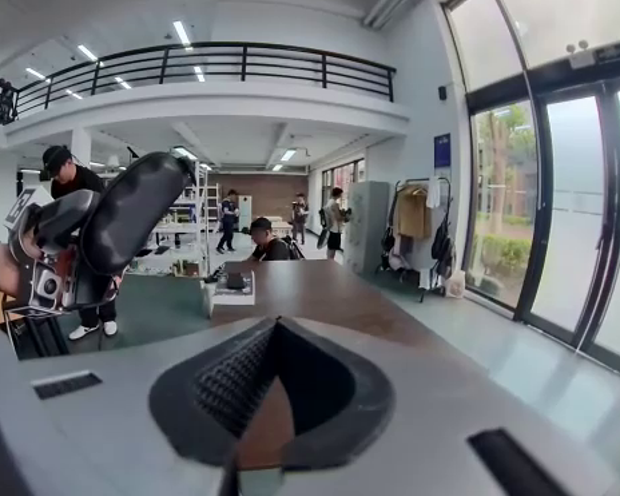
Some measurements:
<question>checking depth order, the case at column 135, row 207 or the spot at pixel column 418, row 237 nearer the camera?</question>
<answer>the case at column 135, row 207</answer>
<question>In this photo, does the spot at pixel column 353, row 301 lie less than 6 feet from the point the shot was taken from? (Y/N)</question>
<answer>Y</answer>
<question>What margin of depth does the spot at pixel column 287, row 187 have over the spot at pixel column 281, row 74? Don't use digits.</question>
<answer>ten feet</answer>
